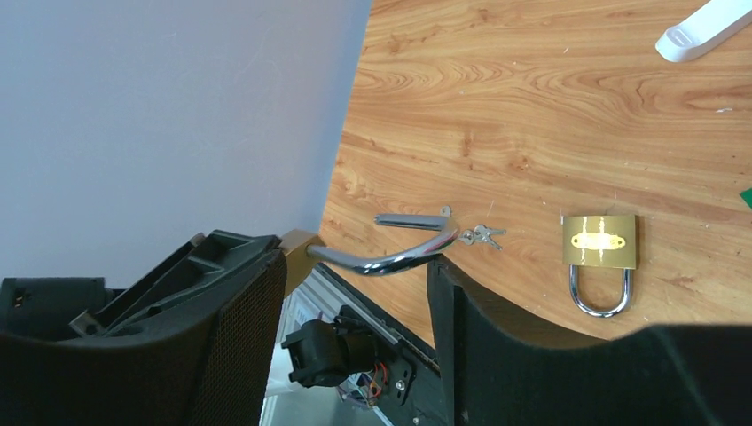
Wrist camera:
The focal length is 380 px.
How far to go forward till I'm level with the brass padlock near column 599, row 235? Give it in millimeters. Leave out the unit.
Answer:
139
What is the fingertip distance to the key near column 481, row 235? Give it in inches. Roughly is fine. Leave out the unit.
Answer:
15
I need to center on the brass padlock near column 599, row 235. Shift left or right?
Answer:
right
